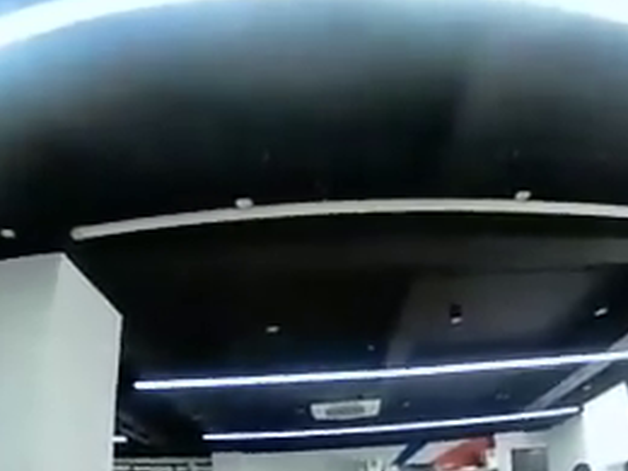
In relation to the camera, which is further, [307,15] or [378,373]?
[378,373]

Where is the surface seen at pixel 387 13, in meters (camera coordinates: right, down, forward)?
(0.307, -1.001, 2.104)

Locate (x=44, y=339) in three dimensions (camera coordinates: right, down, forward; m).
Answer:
(-1.585, 0.535, 2.649)

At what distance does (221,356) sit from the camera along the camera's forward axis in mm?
4642

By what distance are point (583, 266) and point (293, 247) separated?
2283 millimetres

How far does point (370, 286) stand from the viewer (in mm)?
3857

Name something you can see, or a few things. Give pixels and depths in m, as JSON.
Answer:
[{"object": "white square pillar", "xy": [10, 419], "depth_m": 2.386}]

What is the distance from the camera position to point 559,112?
100.12 inches

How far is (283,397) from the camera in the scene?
16.230 ft

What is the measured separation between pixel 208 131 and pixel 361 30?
3.099 feet

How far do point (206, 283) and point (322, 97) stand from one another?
1.792m

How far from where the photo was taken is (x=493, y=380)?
16.229ft

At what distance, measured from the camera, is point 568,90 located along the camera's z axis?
2.414 metres

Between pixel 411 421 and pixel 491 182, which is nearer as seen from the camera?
pixel 491 182

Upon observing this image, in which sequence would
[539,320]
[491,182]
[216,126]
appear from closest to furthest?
[216,126]
[491,182]
[539,320]

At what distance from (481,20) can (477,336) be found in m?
3.314

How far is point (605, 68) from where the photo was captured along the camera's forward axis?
227.1cm

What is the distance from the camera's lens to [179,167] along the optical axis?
2798 mm
